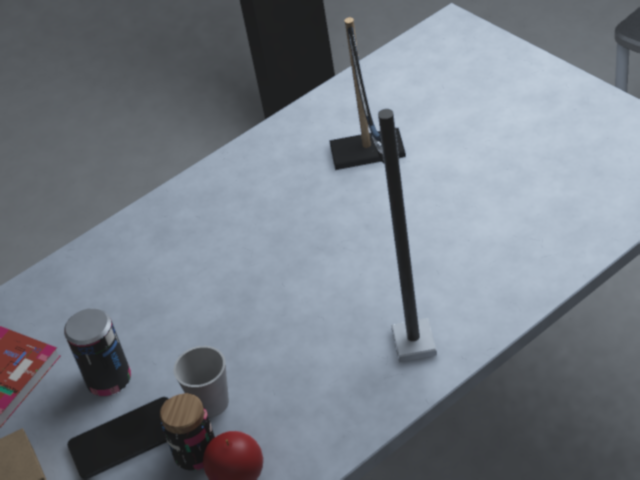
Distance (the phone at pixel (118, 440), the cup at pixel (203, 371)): 0.15 m.
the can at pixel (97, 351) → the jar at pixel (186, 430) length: 0.19 m.
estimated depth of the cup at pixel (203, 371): 1.67 m.
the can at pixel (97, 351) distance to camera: 1.65 m.
